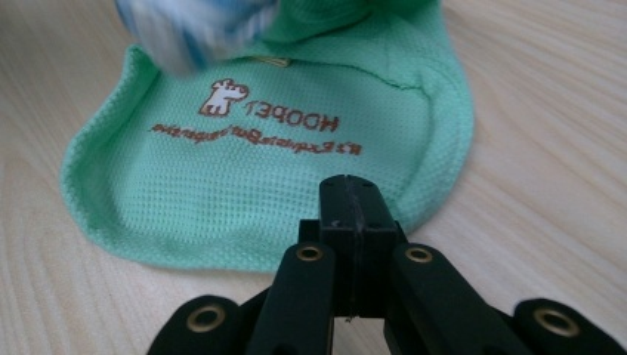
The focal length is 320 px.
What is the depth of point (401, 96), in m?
0.14
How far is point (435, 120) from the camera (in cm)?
13.6
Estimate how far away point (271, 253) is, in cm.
9.9
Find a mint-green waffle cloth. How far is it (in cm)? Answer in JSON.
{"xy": [203, 154], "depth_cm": 13.9}
